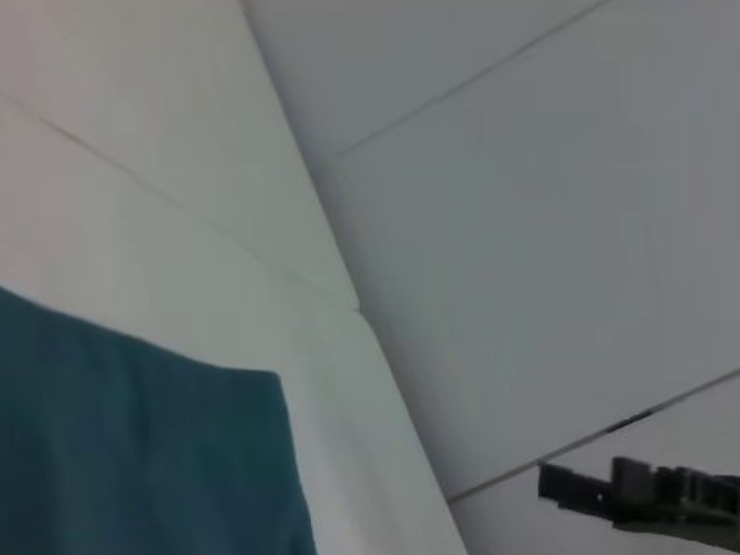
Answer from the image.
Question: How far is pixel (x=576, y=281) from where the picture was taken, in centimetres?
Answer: 91.3

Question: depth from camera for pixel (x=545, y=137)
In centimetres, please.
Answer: 95.2

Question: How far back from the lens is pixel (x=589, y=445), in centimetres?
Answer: 87.9

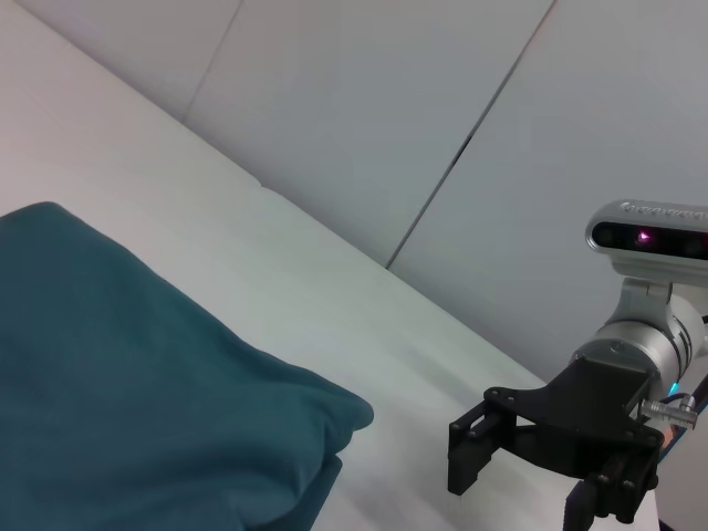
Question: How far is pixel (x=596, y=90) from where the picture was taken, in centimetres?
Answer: 80.0

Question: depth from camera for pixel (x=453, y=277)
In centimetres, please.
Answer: 87.9

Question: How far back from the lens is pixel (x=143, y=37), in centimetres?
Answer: 100.5

